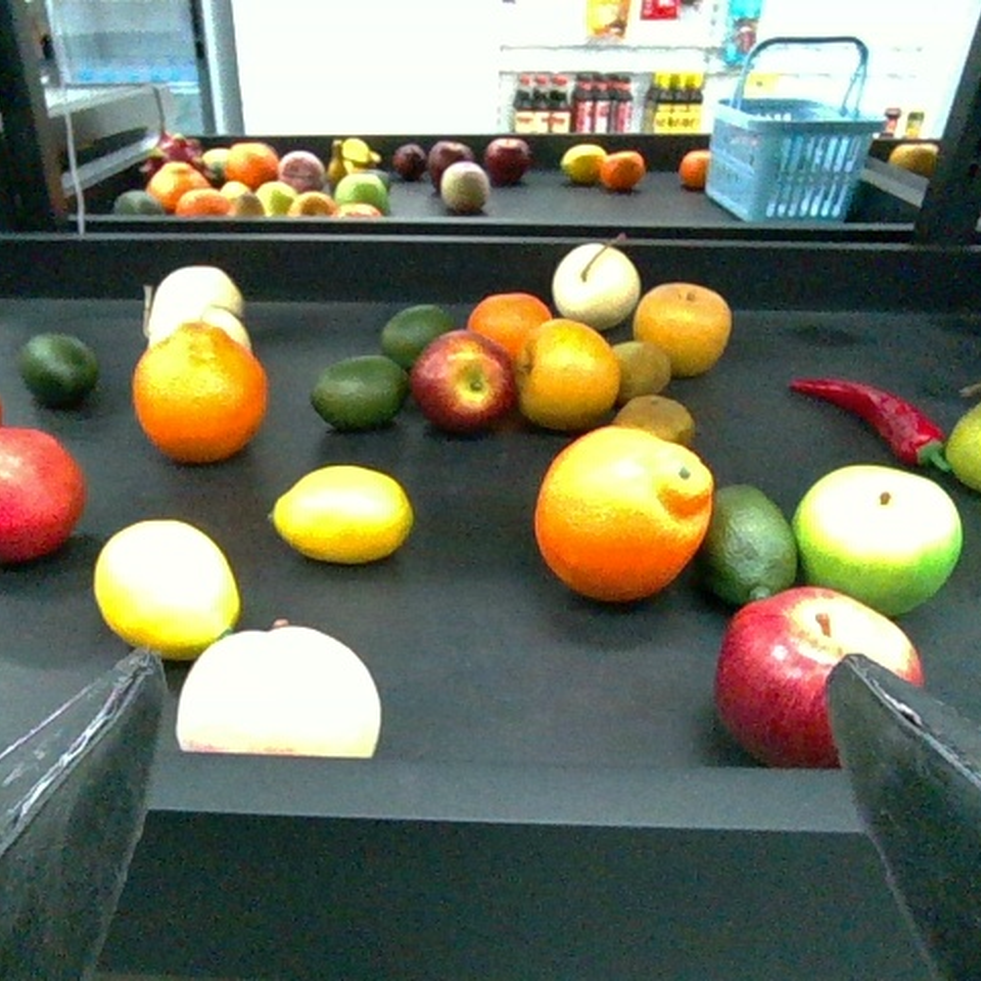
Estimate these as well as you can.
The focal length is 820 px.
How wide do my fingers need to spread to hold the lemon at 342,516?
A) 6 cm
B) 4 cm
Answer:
A
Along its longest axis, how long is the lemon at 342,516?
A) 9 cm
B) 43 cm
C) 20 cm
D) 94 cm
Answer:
A
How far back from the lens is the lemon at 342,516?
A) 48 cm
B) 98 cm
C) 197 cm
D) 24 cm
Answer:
A
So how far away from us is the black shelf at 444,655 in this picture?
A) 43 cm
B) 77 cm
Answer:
A
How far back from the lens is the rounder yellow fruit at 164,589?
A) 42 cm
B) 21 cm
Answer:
A
